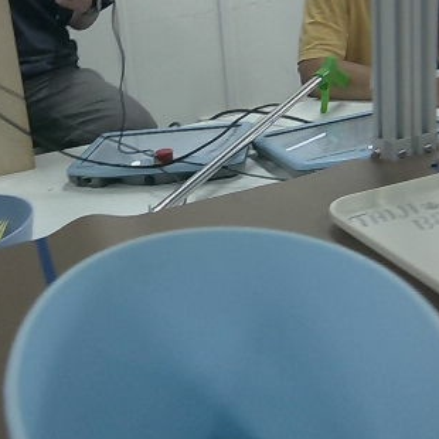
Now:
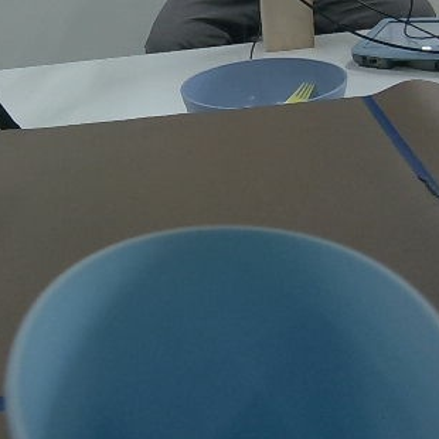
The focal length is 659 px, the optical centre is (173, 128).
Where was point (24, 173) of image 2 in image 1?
out of view
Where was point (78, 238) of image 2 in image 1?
out of view
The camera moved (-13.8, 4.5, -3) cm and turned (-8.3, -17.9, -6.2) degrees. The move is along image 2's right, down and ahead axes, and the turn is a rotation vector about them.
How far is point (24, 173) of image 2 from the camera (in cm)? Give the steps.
Same point in image 1: out of view, so can't triangulate
Depth by eye ≈ 59.7 cm
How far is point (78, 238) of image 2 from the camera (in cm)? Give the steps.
Same point in image 1: out of view, so can't triangulate
Depth by eye ≈ 47.5 cm
